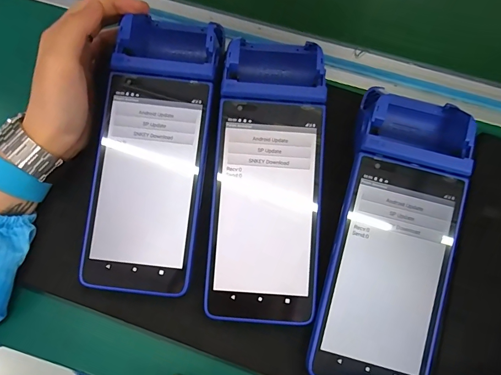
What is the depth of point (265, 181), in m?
0.244
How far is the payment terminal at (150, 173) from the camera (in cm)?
28.0
